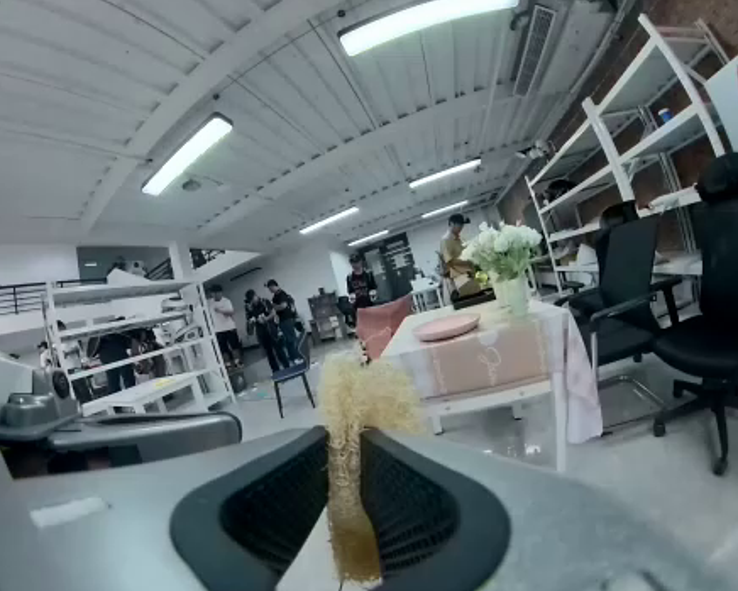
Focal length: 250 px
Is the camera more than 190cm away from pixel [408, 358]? No
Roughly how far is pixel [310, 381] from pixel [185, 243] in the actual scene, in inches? They're about 119.1in apart.
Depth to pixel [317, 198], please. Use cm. Roughly 444.1cm from the viewpoint.
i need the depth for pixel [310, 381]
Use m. Maybe 3.492m.
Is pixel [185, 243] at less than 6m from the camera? Yes
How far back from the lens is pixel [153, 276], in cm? Maybe 411.0cm.
